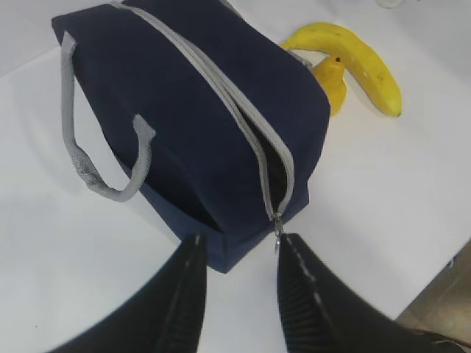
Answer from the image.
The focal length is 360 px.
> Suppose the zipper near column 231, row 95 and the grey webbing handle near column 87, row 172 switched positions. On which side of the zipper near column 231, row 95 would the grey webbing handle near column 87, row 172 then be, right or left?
right
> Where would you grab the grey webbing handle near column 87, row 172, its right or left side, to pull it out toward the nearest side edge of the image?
left
